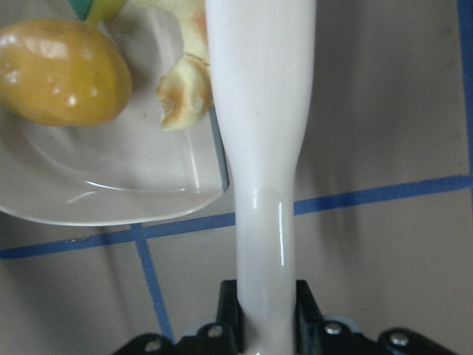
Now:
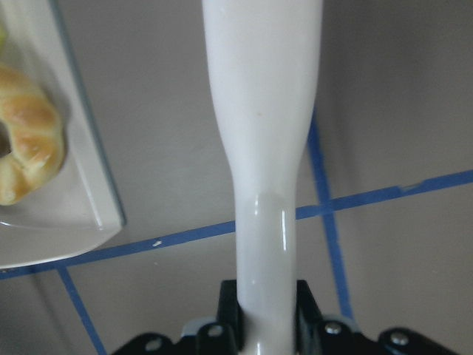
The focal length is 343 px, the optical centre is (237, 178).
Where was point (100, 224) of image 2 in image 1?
[198, 187]
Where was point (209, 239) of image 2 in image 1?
[323, 215]
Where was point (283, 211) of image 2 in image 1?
moved
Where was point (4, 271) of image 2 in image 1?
[73, 240]
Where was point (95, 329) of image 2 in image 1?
[168, 317]
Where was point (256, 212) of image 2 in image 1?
moved
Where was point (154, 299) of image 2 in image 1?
hidden
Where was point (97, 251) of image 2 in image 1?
[186, 223]
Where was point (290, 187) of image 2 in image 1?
moved
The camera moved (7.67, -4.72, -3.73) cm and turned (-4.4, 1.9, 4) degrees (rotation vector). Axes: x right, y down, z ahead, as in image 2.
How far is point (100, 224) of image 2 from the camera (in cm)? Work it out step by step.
In image 1: (198, 187)
Lens distortion: small
Corrected for the turn = (198, 187) rotated by (4.4, -1.9, -4) degrees = (186, 164)
Disparity in x = 186 - 100 = 86 px
Pixels from centre = 186 - 237 = -51 px
Depth = (focal length * move right - pixels from centre * move ahead) / disparity = (343 * 7.67 - (-51) * (-3.73)) / 86 = (2630.81 - 190.23) / 86 = 2440.58 / 86 = 28.4 cm
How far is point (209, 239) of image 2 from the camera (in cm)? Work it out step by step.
In image 1: (323, 215)
Lens distortion: small
Corrected for the turn = (323, 215) rotated by (4.4, -1.9, -4) degrees = (312, 183)
Disparity in x = 312 - 209 = 103 px
Pixels from centre = 312 - 237 = 75 px
Depth = (focal length * move right - pixels from centre * move ahead) / disparity = (343 * 7.67 - 75 * (-3.73)) / 103 = (2630.81 - (-279.75)) / 103 = 2910.56 / 103 = 28.3 cm
